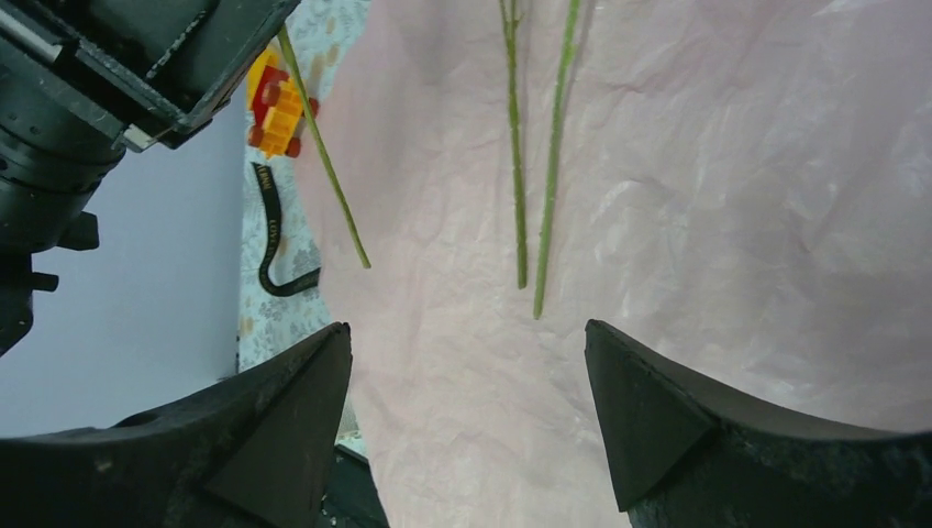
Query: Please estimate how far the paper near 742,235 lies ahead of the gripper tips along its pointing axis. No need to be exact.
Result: 0.09 m
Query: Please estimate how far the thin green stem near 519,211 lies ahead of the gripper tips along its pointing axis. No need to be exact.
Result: 0.18 m
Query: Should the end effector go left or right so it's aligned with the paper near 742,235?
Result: Right
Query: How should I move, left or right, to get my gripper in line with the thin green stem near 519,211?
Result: Right
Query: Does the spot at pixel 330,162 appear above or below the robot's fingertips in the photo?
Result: Above
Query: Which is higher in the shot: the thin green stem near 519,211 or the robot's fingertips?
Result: The thin green stem near 519,211
